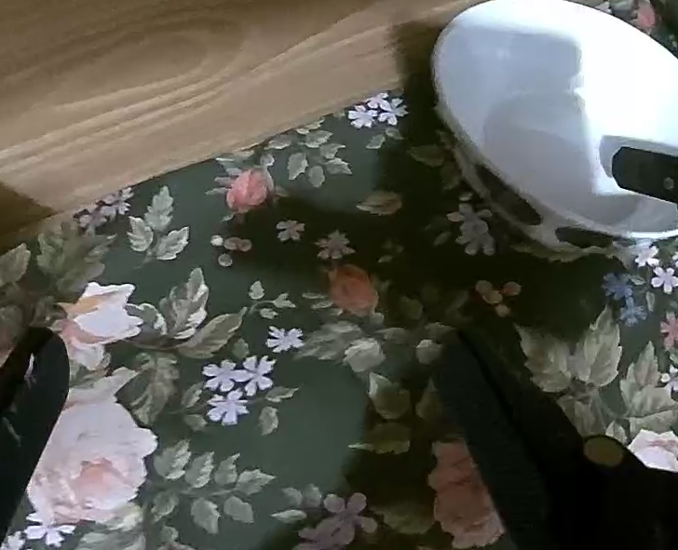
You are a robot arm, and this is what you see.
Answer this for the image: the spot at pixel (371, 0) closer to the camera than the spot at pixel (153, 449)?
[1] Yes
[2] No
[2] No
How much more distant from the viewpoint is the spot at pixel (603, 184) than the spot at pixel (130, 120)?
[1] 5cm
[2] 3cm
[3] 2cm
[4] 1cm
[1] 5cm
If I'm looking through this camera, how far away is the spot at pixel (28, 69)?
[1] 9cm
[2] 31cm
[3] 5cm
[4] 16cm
[4] 16cm
